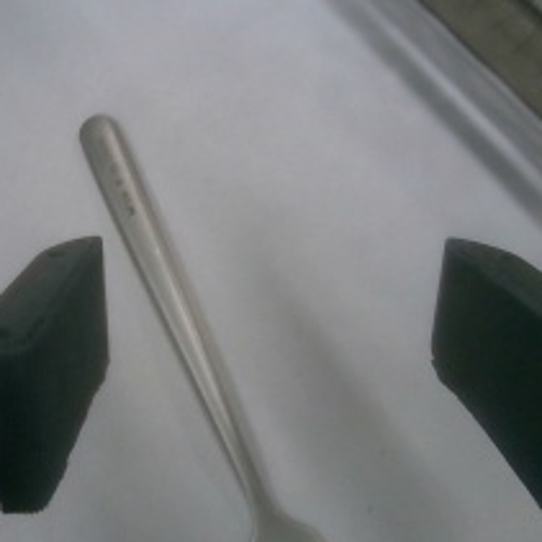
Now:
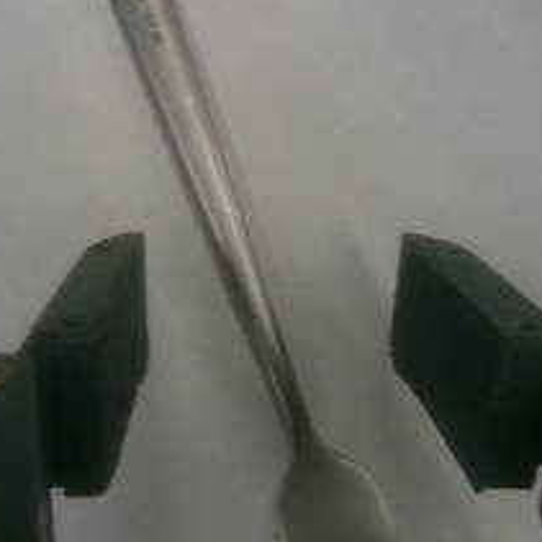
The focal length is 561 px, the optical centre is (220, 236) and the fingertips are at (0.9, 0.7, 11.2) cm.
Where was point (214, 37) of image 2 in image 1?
[173, 205]
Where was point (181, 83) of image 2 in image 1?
[151, 240]
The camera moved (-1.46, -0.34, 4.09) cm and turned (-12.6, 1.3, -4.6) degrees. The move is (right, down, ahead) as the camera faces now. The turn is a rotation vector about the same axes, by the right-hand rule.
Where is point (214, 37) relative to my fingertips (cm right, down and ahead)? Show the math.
In image 1: (173, 205)
Lens distortion: small
Corrected for the turn = (173, 205) rotated by (12.6, -1.3, 4.6) degrees = (166, 73)
Disparity in x = 166 − 214 = -48 px
Pixels from centre = 166 − 220 = -54 px
Depth = (focal length × move right − pixels from centre × move ahead) ÷ disparity = (561 × (-1.46) − (-54) × 4.09) ÷ (-48) = (-819.06 − (-220.86)) ÷ (-48) = -598.2 ÷ (-48) = 12.5 cm
Right of the camera = (x − centre x) × depth ÷ focal length = (214 − 220) × 12.5 ÷ 561 = -0.1 cm
Down from the camera = (y − centre y) × depth ÷ focal length = (37 − 236) × 12.5 ÷ 561 = -4.4 cm
Offset = (right, down, depth) − fingertips = (-0.1, -4.4, 12.5) − (0.9, 0.7, 11.2) = (-1.0, -5.1, 1.3) cm
Would closing now pinch that exact spot? no
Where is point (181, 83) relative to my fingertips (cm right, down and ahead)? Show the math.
In image 1: (151, 240)
Lens distortion: small
Corrected for the turn = (151, 240) rotated by (12.6, -1.3, 4.6) degrees = (141, 108)
Disparity in x = 141 − 181 = -40 px
Pixels from centre = 141 − 220 = -79 px
Depth = (focal length × move right − pixels from centre × move ahead) ÷ disparity = (561 × (-1.46) − (-79) × 4.09) ÷ (-40) = (-819.06 − (-323.11)) ÷ (-40) = -495.95 ÷ (-40) = 12.4 cm
Right of the camera = (x − centre x) × depth ÷ focal length = (181 − 220) × 12.4 ÷ 561 = -0.9 cm
Down from the camera = (y − centre y) × depth ÷ focal length = (83 − 236) × 12.4 ÷ 561 = -3.4 cm
Offset = (right, down, depth) − fingertips = (-0.9, -3.4, 12.4) − (0.9, 0.7, 11.2) = (-1.8, -4.1, 1.2) cm
Would closing now pinch that exact spot? no
